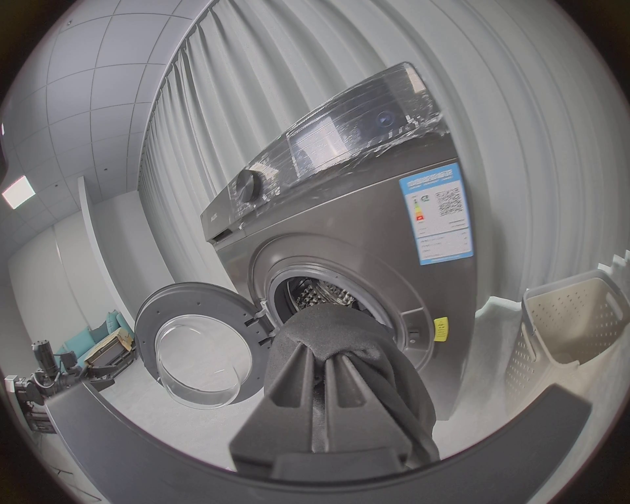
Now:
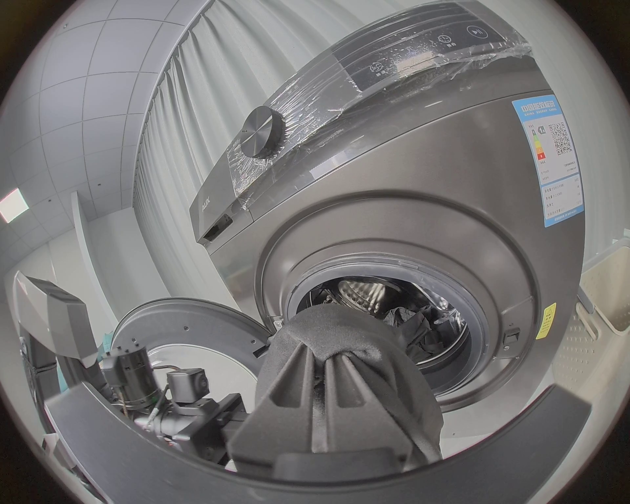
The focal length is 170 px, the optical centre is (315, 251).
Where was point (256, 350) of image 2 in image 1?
[246, 321]
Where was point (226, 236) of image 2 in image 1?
[228, 241]
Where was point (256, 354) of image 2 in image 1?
[246, 324]
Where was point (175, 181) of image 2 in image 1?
[181, 171]
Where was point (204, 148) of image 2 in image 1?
[210, 144]
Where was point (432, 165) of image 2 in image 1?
[338, 222]
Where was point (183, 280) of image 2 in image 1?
[186, 262]
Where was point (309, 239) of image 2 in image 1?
[279, 251]
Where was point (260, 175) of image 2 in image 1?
[249, 211]
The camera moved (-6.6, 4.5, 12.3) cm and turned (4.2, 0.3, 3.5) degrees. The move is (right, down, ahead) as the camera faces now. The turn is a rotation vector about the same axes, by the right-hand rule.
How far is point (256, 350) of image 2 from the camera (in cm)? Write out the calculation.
In image 1: (246, 321)
Lens distortion: too large to triangulate
Depth ≈ 29.5 cm
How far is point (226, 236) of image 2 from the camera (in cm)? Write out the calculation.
In image 1: (228, 241)
Lens distortion: too large to triangulate
Depth ≈ 28.5 cm
